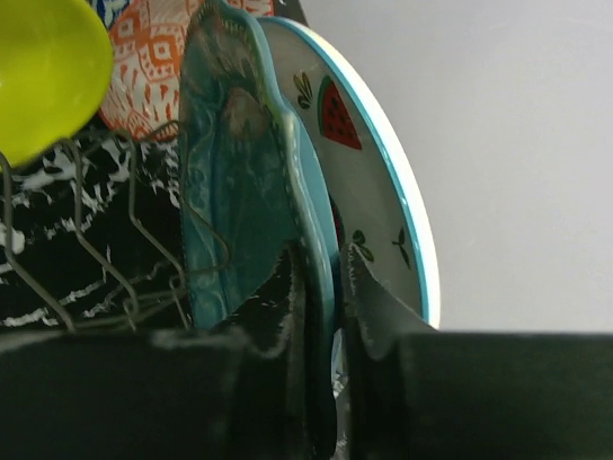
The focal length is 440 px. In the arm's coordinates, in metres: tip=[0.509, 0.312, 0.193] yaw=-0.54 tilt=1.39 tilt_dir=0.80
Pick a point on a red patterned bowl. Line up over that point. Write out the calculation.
Red patterned bowl: pixel (172, 2)
Going straight down, the gripper lands at: (90, 307)
Offset right in the image ≈ -0.037 m, ignoring height (the point only appears right of the landing spot because of the viewpoint)
Offset up in the image ≈ 0.128 m
Image right, in the arm's axes = (cos(yaw), sin(yaw)) = (cos(-0.54), sin(-0.54)) = (0.858, -0.514)
Image up, in the arm's axes = (-sin(yaw), cos(yaw)) = (0.514, 0.858)
Move = offset right × image right + offset up × image up = -0.037 × (0.858, -0.514) + 0.128 × (0.514, 0.858) = (0.034, 0.129) m
New position = tip + move = (0.509, 0.312) + (0.034, 0.129) = (0.543, 0.441) m
Length of the move = √(0.034² + 0.129²) = 0.133 m
Already lined up (within 0.02 m)? 0.133 ≥ 0.02, so no
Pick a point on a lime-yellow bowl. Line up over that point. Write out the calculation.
Lime-yellow bowl: pixel (37, 42)
Going straight down, the gripper lands at: (90, 307)
Offset right in the image ≈ -0.079 m
Offset up in the image ≈ 0.088 m
Image right, in the arm's axes = (cos(yaw), sin(yaw)) = (cos(-0.54), sin(-0.54)) = (0.858, -0.514)
Image up, in the arm's axes = (-sin(yaw), cos(yaw)) = (0.514, 0.858)
Move = offset right × image right + offset up × image up = -0.079 × (0.858, -0.514) + 0.088 × (0.514, 0.858) = (-0.023, 0.116) m
New position = tip + move = (0.509, 0.312) + (-0.023, 0.116) = (0.486, 0.428) m
Length of the move = √((-0.023)² + 0.116²) = 0.118 m
Already lined up (within 0.02 m)? 0.118 ≥ 0.02, so no
